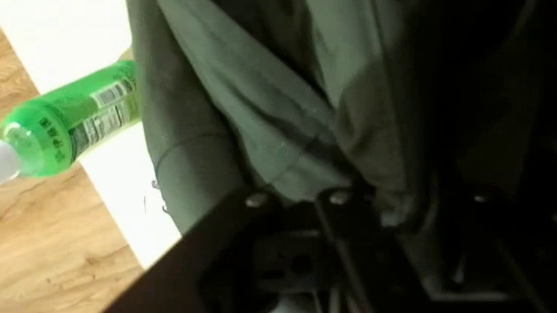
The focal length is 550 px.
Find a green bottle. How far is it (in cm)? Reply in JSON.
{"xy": [77, 115], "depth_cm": 47.1}
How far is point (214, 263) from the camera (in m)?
0.101
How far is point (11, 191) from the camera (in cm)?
136.2
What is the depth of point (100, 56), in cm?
58.2
